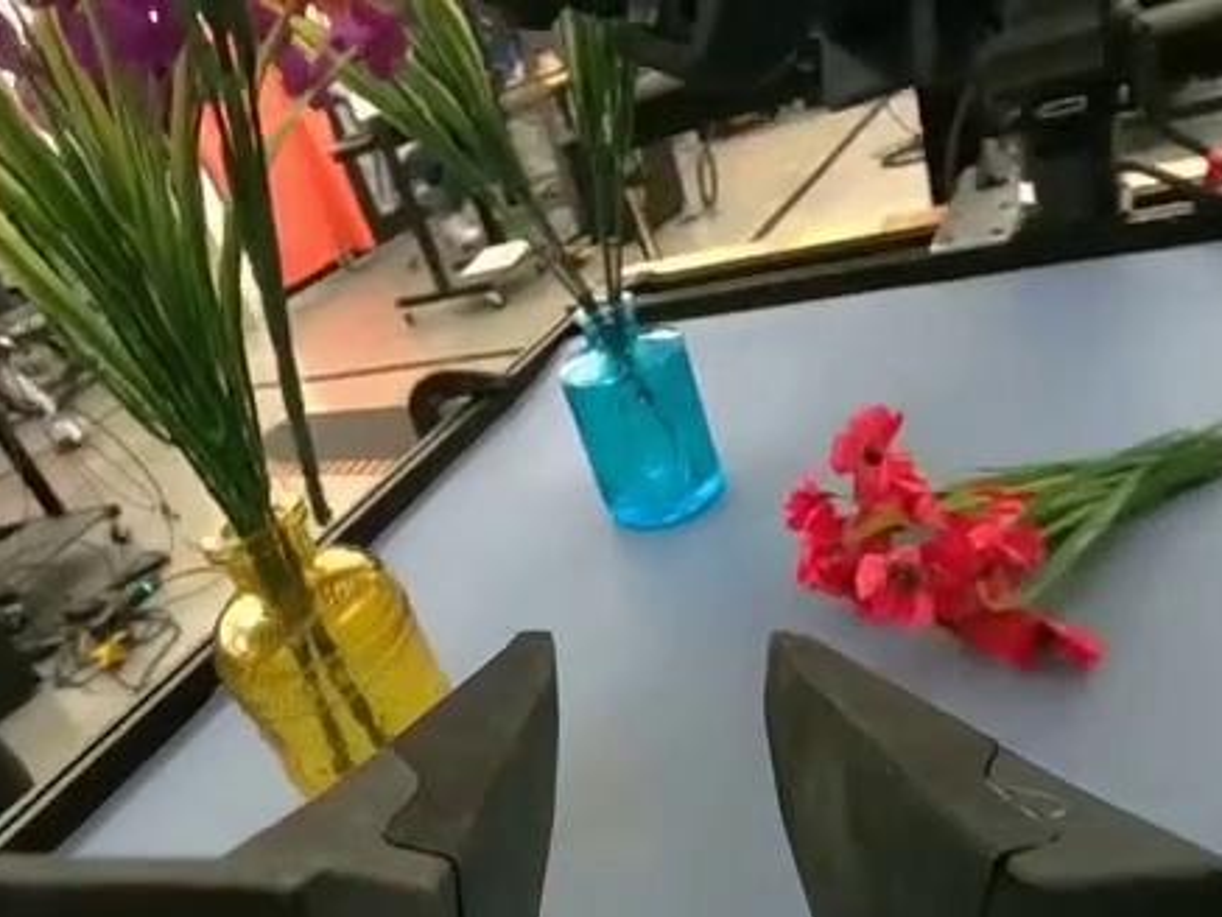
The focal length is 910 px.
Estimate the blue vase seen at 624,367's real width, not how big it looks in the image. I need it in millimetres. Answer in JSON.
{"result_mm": 59}
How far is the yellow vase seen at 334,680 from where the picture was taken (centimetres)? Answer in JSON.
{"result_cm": 28.1}
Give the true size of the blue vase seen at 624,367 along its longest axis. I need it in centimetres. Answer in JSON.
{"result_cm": 10.9}
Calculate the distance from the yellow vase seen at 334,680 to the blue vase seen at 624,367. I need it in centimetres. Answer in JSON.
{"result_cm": 21.0}
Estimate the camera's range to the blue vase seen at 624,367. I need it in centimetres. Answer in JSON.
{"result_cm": 42.4}
